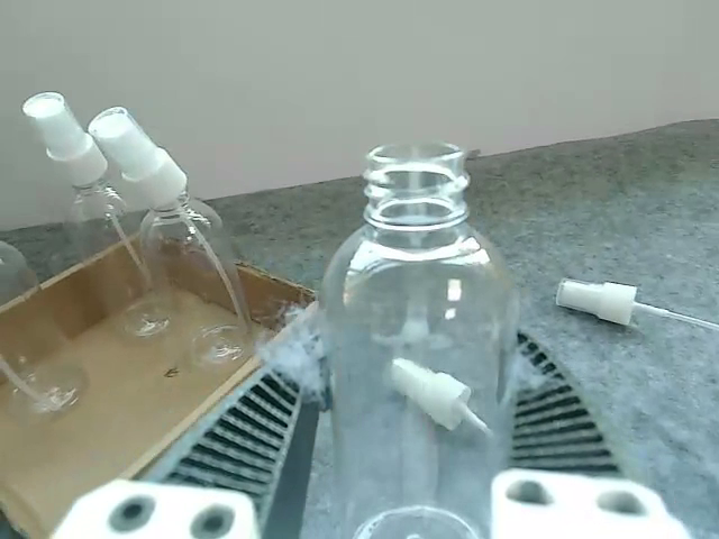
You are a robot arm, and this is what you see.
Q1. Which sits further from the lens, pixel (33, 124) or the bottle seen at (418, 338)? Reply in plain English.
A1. From the camera's viewpoint, the farther of the bottle seen at (418, 338) and pixel (33, 124) is pixel (33, 124).

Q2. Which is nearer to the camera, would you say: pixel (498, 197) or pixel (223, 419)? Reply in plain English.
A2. Between pixel (498, 197) and pixel (223, 419), the one more in the foreground is pixel (223, 419).

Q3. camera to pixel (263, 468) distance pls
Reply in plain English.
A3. Pixel (263, 468) is at a depth of 9.1 centimeters.

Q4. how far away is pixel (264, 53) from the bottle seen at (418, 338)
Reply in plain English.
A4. A string stretched from the bottle seen at (418, 338) to pixel (264, 53) would measure 36.0 centimeters.

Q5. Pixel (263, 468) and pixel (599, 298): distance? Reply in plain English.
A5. Measured point to point, pixel (263, 468) and pixel (599, 298) are 25.6 centimeters apart.

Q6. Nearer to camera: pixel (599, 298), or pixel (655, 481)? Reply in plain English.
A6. Of pixel (599, 298) and pixel (655, 481), the shallower in depth is pixel (655, 481).

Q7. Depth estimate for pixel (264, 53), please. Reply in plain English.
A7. From the lens, pixel (264, 53) is about 40.3 centimeters away.

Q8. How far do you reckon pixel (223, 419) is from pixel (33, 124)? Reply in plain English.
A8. Going straight from pixel (223, 419) to pixel (33, 124) covers 20.0 centimeters.

